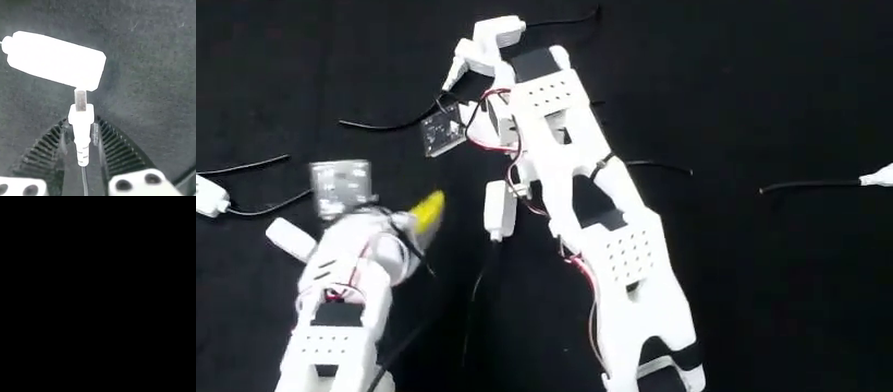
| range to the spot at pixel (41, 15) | 0.114 m. |
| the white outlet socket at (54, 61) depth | 0.093 m. |
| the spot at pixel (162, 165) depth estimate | 0.168 m. |
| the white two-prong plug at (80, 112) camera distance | 0.113 m. |
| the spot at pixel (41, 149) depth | 0.095 m. |
